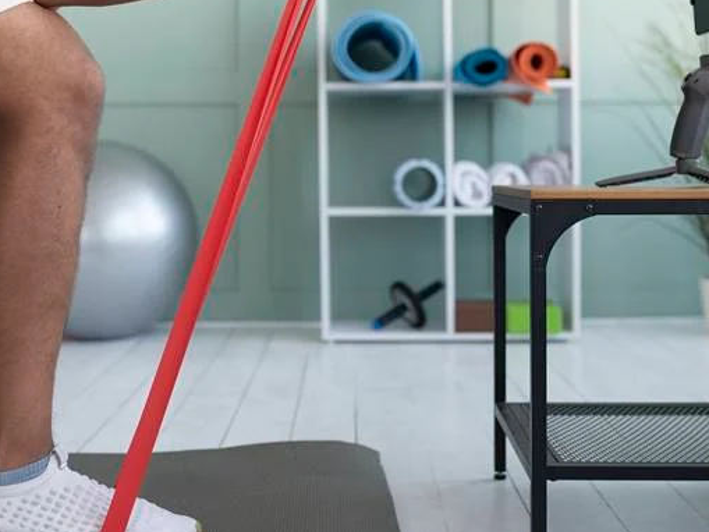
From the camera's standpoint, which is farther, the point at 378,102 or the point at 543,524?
the point at 378,102

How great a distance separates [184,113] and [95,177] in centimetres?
61

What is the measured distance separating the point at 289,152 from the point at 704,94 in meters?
2.30

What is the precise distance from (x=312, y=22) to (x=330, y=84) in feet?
1.12

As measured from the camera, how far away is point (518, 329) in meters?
3.66

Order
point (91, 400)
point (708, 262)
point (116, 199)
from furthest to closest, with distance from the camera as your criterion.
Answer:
point (708, 262), point (116, 199), point (91, 400)

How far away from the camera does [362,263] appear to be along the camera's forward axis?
4.07 meters

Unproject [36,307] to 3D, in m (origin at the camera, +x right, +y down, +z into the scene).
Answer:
(-0.36, 0.05, 1.38)

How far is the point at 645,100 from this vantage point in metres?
4.04

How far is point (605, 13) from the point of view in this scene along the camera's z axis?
4046mm

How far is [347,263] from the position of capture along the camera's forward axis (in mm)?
4072

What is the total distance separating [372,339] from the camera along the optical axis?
3.66 metres

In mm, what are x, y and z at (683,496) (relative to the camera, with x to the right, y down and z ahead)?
(472, 331, 1822)

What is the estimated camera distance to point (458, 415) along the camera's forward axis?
2470 millimetres

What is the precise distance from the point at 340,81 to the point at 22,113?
244cm

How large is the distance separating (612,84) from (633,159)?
0.83ft

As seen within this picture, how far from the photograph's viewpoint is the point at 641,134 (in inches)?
159

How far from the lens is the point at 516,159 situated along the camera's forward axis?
4045 mm

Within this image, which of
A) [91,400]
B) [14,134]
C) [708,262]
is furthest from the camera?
[708,262]

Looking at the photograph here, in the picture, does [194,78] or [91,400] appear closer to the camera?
[91,400]

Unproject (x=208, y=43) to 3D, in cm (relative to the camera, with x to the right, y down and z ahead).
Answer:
(-48, -72, 401)

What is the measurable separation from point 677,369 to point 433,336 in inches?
31.7
